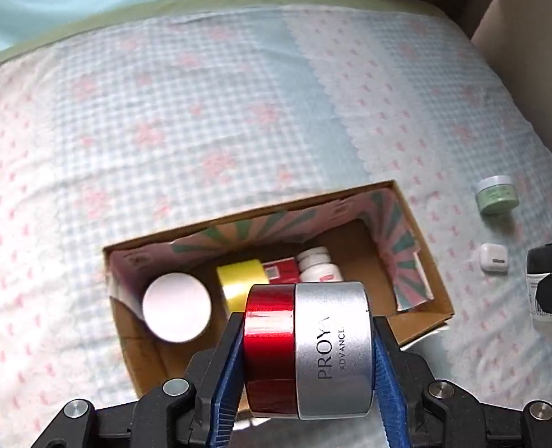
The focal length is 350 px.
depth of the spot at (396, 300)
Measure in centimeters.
40.5 centimeters

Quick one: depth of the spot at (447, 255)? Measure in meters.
0.463 meters

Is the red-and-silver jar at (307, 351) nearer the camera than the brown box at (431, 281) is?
Yes

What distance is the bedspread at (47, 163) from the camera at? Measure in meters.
0.408 meters

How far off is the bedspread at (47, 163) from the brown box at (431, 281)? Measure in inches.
20.5 inches

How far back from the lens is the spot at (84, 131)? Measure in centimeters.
43.5 centimeters

